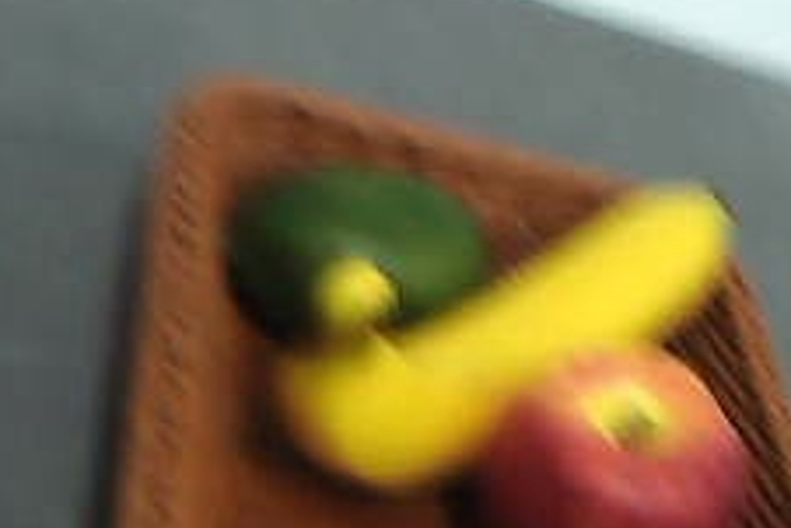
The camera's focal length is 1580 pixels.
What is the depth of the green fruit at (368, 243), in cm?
47.7
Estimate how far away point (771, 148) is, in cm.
75.5
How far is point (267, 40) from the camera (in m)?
0.65
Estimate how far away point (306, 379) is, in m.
0.39
